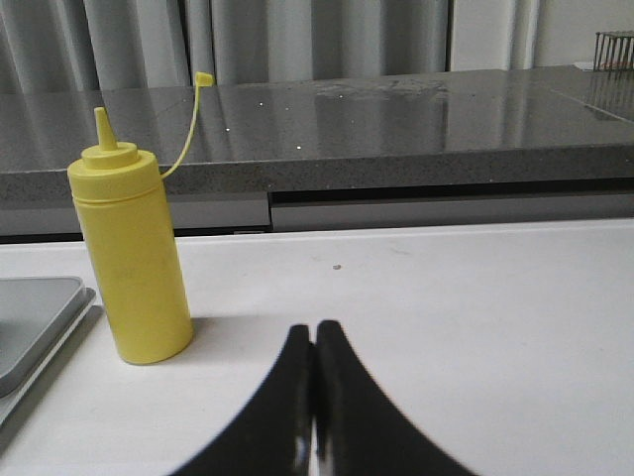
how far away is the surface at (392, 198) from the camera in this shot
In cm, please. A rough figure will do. 61 cm
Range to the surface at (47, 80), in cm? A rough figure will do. 119 cm
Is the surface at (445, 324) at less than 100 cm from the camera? Yep
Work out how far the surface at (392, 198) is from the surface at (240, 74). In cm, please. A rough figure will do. 69 cm
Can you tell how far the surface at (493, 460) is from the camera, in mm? 300 mm
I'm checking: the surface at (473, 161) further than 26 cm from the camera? Yep
